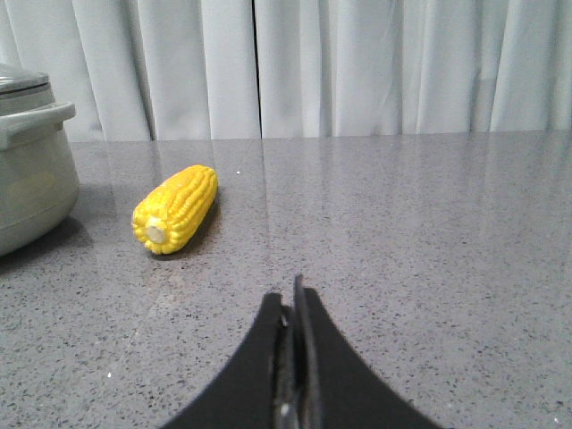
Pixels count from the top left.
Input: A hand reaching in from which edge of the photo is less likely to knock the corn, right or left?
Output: right
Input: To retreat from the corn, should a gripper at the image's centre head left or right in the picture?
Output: right
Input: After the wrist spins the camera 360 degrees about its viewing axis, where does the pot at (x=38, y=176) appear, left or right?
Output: left
